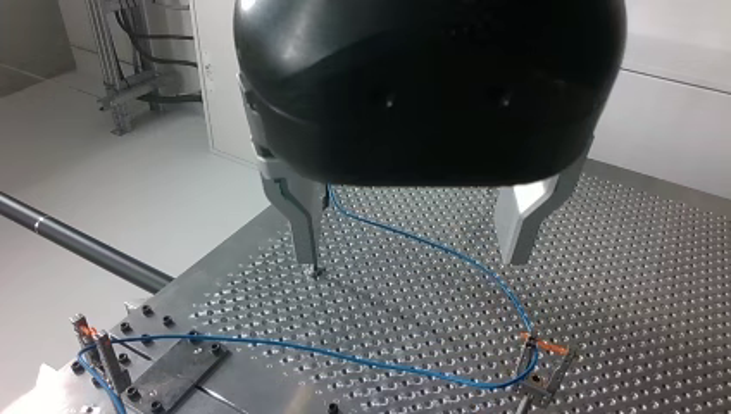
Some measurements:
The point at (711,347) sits 60.8cm from the camera.
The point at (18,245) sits 169.2cm from the camera.
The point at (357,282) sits 65.2cm from the camera.
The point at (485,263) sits 69.8cm from the camera.
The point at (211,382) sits 52.3cm from the camera.
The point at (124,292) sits 156.0cm from the camera.
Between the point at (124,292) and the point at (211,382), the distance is 118.6cm.
